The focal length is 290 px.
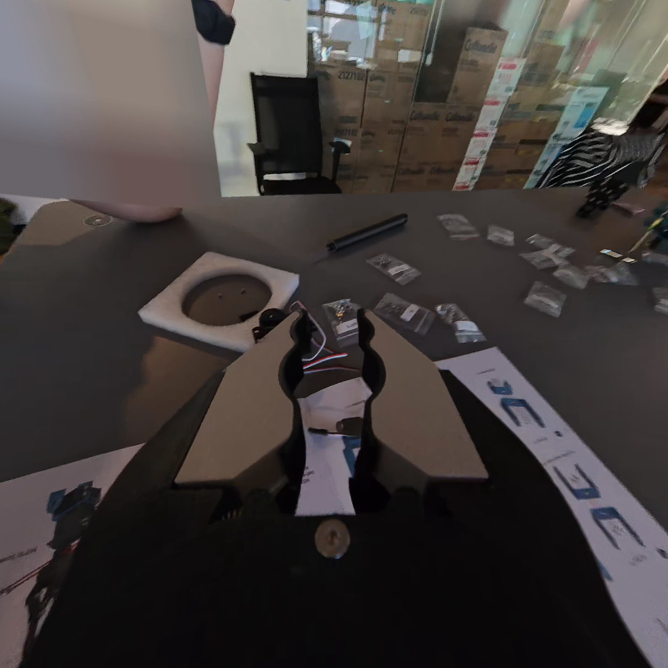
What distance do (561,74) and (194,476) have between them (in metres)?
3.899

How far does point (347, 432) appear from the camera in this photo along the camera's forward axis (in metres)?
0.216

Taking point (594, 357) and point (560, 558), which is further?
point (594, 357)

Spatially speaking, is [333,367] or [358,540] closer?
[358,540]

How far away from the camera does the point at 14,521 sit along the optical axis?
0.170 metres

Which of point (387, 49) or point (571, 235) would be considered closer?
point (571, 235)

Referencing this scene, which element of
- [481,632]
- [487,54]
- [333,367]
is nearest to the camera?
[481,632]

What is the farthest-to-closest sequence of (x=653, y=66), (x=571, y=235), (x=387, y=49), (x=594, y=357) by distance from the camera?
1. (x=653, y=66)
2. (x=387, y=49)
3. (x=571, y=235)
4. (x=594, y=357)

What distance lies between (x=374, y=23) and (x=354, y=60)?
0.217m

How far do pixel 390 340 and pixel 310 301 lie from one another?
22.3 cm

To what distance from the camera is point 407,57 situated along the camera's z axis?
83.82 inches

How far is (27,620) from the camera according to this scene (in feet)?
0.473

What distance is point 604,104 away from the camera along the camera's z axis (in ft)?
9.298

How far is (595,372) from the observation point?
28.8 cm

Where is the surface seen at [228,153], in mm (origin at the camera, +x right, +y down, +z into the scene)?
(-774, -1311, 2139)

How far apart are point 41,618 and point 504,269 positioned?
0.517 meters

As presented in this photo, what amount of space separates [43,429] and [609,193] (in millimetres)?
871

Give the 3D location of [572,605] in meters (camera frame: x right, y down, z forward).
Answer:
(0.038, 0.043, 0.045)

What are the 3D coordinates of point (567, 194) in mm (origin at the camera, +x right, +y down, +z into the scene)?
(512, -304, 632)

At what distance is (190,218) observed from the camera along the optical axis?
0.421m

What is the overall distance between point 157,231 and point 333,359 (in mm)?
310

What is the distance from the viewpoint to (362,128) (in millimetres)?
2369

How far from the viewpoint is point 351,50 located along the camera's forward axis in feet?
6.591
